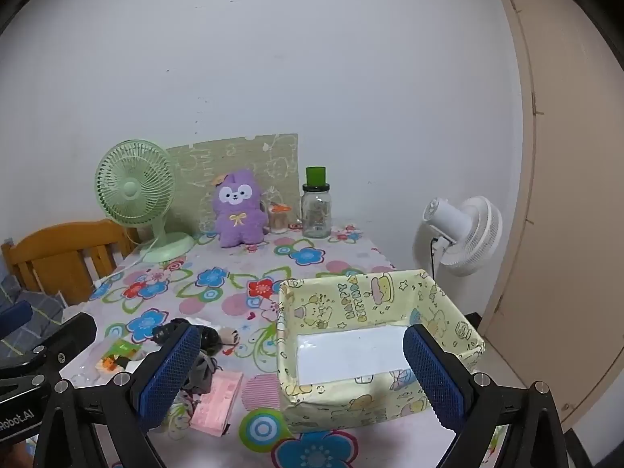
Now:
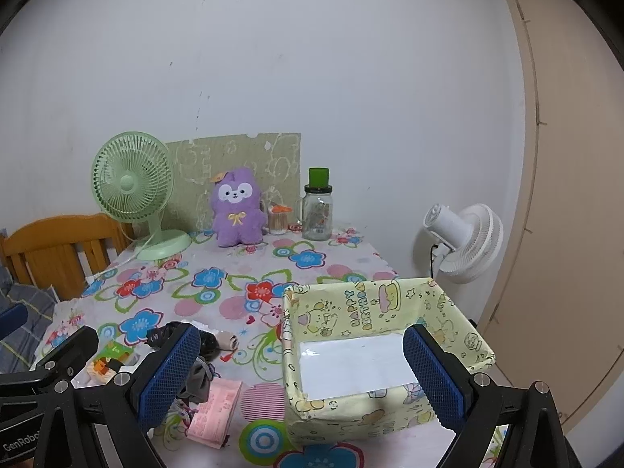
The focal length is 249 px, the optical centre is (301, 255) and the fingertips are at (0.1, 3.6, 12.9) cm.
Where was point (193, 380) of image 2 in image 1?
[196, 371]
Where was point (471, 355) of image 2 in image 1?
[462, 343]
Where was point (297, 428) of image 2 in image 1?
[289, 413]
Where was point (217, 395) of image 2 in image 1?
[219, 386]
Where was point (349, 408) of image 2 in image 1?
[337, 392]
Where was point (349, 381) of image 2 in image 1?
[341, 369]
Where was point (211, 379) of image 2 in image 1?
[213, 371]
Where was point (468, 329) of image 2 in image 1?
[458, 318]
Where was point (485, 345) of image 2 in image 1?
[475, 333]
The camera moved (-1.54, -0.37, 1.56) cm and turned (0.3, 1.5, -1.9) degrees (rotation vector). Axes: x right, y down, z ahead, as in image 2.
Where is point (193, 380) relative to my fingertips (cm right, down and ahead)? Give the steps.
In image 1: (196, 371)
Lens distortion: too large to triangulate
Estimated depth ≈ 22.4 cm
Right of the camera ≈ -11.5 cm
Down from the camera ≈ 13.4 cm
Offset = (right, down, depth) − fingertips = (-11.5, 13.4, 22.4) − (0.1, 3.6, 12.9) = (-11.6, 9.8, 9.5) cm
Between the fingers? no
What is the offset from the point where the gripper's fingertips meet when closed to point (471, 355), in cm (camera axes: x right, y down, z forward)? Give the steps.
In image 1: (462, 343)
Lens distortion: too large to triangulate
Estimated depth ≈ 19.7 cm
Right of the camera ≈ 17.6 cm
Down from the camera ≈ 10.3 cm
Offset = (right, down, depth) − fingertips = (17.6, 10.3, 19.7) − (0.1, 3.6, 12.9) = (17.5, 6.7, 6.8) cm
Between the fingers? no
